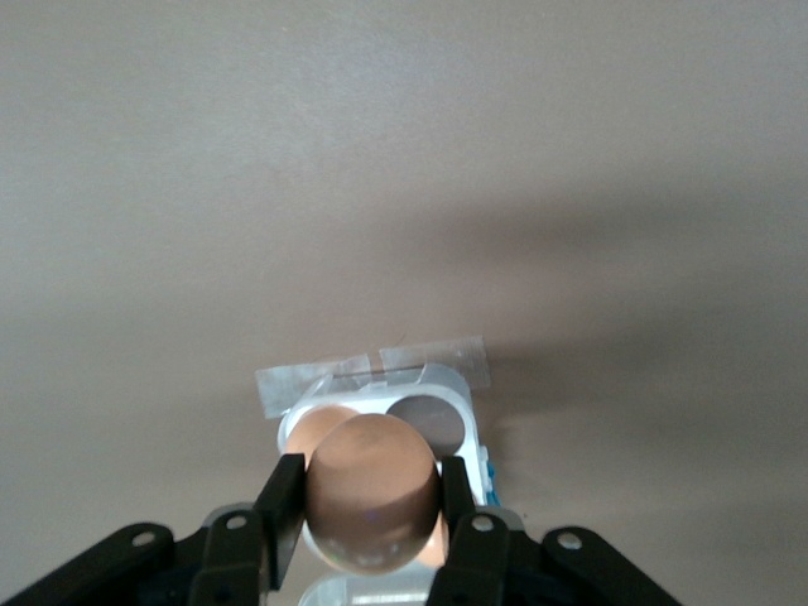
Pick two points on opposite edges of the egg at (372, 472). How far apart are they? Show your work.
Physical size ≈ 4.7 cm
Opposite edges: (372, 414), (372, 573)
Apparent size = 573 − 414 = 159 px
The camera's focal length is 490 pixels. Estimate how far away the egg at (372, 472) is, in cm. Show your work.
Depth = focal length × physical size ÷ apparent size = 490 × 4.7 ÷ 159 = 14.5 cm
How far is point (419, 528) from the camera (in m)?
0.144
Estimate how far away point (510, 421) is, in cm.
27.4
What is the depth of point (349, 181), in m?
0.246
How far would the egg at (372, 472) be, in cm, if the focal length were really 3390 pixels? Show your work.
Depth = focal length × physical size ÷ apparent size = 3390 × 4.7 ÷ 159 = 100.2 cm
